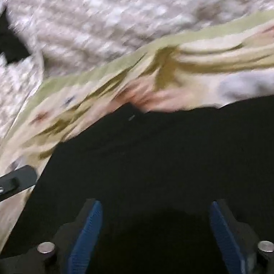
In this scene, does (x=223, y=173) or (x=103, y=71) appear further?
(x=103, y=71)

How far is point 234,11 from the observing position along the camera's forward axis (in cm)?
37.7

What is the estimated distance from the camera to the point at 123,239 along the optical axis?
0.507 ft

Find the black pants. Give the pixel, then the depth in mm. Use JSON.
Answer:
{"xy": [245, 179], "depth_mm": 133}

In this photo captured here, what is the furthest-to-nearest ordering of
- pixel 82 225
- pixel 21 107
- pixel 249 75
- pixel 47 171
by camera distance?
pixel 21 107 > pixel 47 171 > pixel 249 75 > pixel 82 225

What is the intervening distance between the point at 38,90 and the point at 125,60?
0.272 metres

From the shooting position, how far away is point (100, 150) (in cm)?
24.6

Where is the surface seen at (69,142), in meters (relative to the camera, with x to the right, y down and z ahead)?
(-0.095, 0.007, 0.301)

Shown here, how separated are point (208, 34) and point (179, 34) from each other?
6.6cm

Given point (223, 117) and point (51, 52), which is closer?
point (223, 117)

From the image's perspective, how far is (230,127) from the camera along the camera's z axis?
0.172 meters

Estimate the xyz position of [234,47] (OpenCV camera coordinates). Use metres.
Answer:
(0.143, -0.135, 0.290)

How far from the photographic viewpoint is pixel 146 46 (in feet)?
1.457

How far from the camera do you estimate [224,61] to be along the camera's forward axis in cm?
27.5

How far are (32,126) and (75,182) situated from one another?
0.285m

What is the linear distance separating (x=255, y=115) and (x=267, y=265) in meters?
0.136

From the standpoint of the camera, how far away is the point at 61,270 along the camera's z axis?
2.57 inches

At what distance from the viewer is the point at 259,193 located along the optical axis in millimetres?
120
